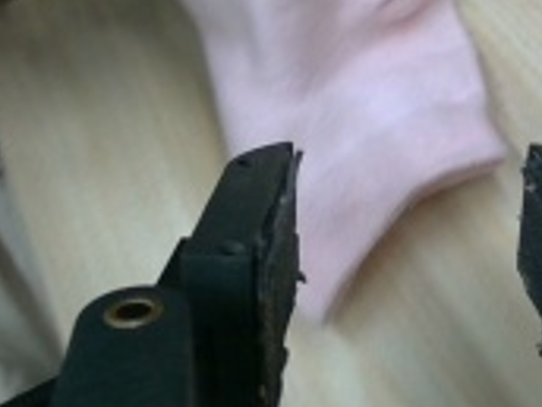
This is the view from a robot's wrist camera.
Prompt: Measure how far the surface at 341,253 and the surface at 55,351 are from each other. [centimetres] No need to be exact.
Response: 15 centimetres

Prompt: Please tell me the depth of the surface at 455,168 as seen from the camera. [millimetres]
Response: 147 millimetres

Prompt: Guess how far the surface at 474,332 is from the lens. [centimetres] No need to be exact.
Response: 14 centimetres

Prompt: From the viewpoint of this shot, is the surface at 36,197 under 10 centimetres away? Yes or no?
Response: no

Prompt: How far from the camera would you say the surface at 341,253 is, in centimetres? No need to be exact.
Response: 15 centimetres

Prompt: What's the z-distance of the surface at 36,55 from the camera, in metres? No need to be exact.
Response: 0.23 metres

